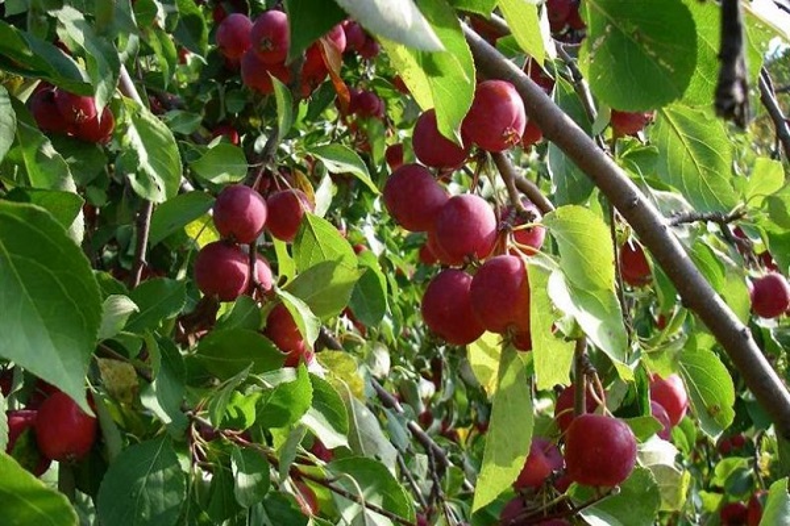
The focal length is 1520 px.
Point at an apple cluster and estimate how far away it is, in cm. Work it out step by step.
Position in the image: (237, 263)
Edge pixels: (241, 184), (287, 366)
Size in pixels = sqrt((287 - 241)^2 + (366 - 184)^2) = 188 px
Real size ≈ 9.9 cm
Distance from the camera = focal length * real size / size in pixels = 1520 * 9.9 / 188 = 80.0 cm
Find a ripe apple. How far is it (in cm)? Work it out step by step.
Position in the image: (450, 308)
Edge pixels: (441, 271), (460, 345)
Size in pixels = sqrt((460 - 441)^2 + (345 - 271)^2) = 76 px
Real size ≈ 3.4 cm
Distance from the camera = focal length * real size / size in pixels = 1520 * 3.4 / 76 = 68.0 cm
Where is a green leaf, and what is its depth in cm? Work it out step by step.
Position in the image: (506, 430)
Edge pixels: (490, 502), (518, 351)
Size in pixels = sqrt((518 - 490)^2 + (502 - 351)^2) = 154 px
Real size ≈ 6.8 cm
Distance from the camera = focal length * real size / size in pixels = 1520 * 6.8 / 154 = 67.1 cm
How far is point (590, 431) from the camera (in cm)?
68.3
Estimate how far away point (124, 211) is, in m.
1.073
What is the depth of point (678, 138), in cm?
78.6
